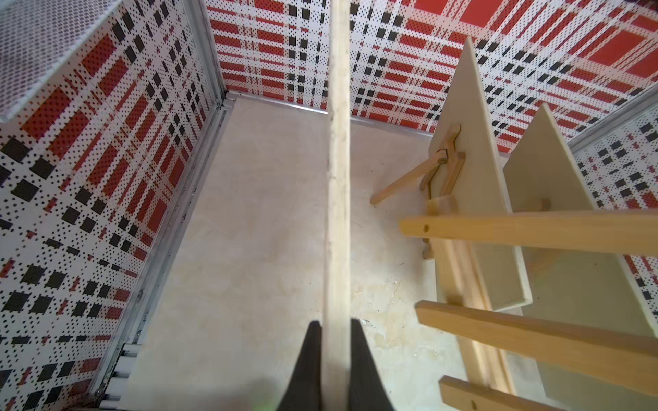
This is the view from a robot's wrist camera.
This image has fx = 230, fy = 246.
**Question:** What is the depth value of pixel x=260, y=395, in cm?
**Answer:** 41.6 cm

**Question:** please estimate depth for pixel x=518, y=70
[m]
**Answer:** 0.633 m

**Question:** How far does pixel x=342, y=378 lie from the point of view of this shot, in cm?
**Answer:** 6.4 cm

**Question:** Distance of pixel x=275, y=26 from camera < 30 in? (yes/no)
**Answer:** yes

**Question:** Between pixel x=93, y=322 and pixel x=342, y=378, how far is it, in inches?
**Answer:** 22.0 in

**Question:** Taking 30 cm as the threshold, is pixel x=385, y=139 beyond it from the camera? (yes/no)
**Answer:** yes

